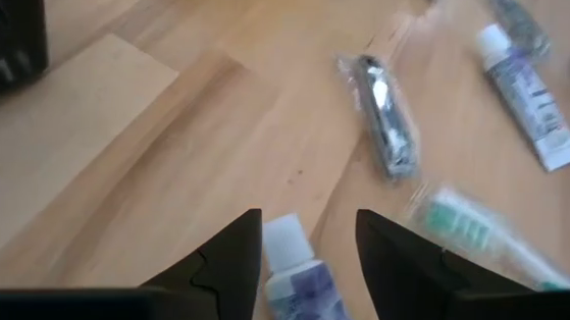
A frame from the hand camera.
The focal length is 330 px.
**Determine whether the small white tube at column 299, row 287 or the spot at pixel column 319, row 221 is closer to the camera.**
The small white tube at column 299, row 287.

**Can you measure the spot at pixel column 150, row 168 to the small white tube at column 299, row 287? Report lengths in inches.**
3.0 in.

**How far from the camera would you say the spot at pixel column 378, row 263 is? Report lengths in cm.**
8.6 cm.

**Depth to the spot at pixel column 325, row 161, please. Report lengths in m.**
0.163 m.

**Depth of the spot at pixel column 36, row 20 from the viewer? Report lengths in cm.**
12.0 cm.

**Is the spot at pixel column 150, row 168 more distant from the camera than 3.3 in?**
Yes.

